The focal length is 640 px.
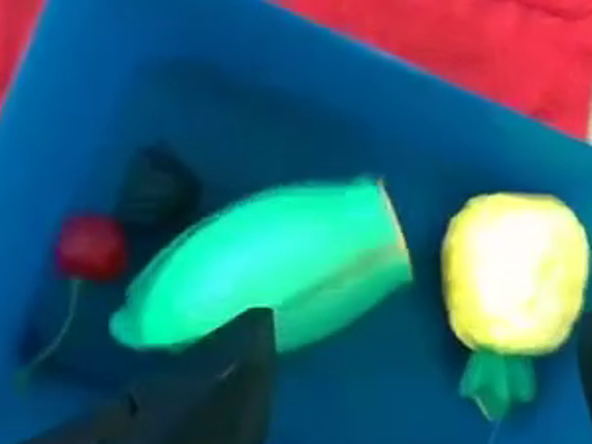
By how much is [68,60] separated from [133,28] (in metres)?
0.02

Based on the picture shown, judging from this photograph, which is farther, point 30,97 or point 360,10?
point 360,10

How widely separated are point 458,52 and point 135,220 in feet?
0.44

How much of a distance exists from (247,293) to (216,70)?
0.235 feet

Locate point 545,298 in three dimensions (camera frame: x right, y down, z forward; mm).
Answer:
(77, 24, 189)

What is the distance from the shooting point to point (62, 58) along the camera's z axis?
16.9cm

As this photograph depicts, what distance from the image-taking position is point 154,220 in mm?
219

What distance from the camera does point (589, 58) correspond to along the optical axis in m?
0.24

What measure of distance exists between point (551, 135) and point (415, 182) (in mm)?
66

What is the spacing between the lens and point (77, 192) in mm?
203

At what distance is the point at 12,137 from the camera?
0.16 metres

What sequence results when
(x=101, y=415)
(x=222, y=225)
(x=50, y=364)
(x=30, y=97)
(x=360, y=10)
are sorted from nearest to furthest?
(x=101, y=415) < (x=30, y=97) < (x=222, y=225) < (x=50, y=364) < (x=360, y=10)

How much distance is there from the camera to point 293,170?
0.23 meters

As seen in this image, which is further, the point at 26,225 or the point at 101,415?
the point at 26,225

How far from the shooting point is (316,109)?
213mm

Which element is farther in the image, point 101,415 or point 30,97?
point 30,97

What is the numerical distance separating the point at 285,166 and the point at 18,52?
0.09 m

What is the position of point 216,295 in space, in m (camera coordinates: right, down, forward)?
(-0.022, 0.021, 0.186)

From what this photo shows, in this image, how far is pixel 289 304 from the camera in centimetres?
18.9

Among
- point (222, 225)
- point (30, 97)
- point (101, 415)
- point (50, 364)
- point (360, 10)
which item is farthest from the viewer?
point (360, 10)

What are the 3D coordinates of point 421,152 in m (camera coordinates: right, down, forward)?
(0.044, -0.024, 0.219)

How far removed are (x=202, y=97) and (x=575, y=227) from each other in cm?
12.7

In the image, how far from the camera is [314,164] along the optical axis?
23.6 centimetres
